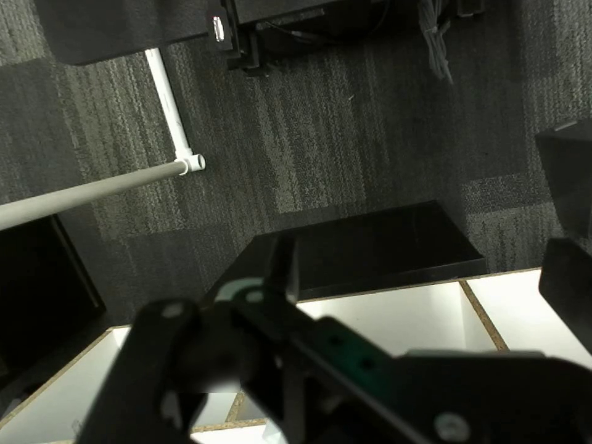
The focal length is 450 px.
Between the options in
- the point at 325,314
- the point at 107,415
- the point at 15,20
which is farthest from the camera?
the point at 15,20

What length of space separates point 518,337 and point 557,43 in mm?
755

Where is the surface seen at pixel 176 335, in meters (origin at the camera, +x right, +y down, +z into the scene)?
(-0.026, 0.025, 0.100)

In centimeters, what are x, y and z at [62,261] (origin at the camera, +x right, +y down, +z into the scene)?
(-65.0, 11.0, 132.9)

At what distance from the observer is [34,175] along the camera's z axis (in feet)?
4.449

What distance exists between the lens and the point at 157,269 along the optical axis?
134.3 cm

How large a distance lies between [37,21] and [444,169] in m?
1.131

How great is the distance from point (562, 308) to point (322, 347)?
0.096 m

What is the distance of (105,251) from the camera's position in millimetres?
1356

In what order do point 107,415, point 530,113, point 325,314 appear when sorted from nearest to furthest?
point 107,415
point 325,314
point 530,113

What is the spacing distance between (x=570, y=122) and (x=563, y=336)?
0.630m

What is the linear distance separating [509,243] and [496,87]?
406 mm

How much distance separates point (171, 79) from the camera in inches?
47.83

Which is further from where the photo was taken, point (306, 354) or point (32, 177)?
point (32, 177)

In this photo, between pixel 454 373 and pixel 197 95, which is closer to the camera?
pixel 454 373

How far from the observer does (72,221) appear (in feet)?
4.440

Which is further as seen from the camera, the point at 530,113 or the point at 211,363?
the point at 530,113

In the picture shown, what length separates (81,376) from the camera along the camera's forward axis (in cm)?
73.1

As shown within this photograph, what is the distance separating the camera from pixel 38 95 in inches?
51.10

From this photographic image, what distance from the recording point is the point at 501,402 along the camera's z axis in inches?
3.13

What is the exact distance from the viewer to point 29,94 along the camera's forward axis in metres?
1.301

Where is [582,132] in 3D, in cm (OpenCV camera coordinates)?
(63.2, -19.7, 95.2)

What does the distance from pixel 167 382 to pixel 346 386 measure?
34 mm
